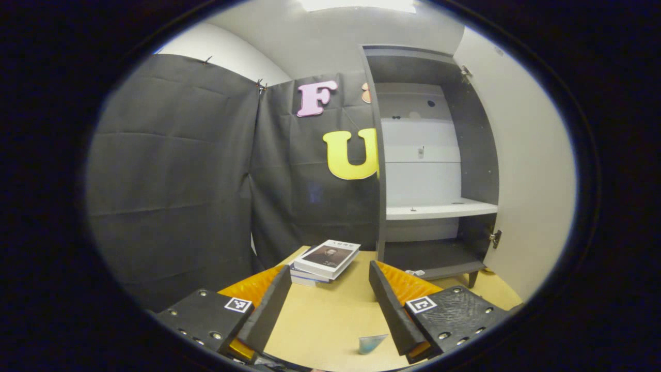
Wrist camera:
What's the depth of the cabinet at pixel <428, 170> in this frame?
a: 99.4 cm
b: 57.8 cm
b

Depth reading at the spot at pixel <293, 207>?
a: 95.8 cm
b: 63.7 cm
a

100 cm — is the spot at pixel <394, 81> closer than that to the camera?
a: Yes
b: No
a

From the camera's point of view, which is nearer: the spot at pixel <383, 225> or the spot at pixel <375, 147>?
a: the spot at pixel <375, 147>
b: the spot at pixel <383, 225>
b

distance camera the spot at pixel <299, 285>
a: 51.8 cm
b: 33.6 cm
a

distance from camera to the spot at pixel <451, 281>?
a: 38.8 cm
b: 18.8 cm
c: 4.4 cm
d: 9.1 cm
a

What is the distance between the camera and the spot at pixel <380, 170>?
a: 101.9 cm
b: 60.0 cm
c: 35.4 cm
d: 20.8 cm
c

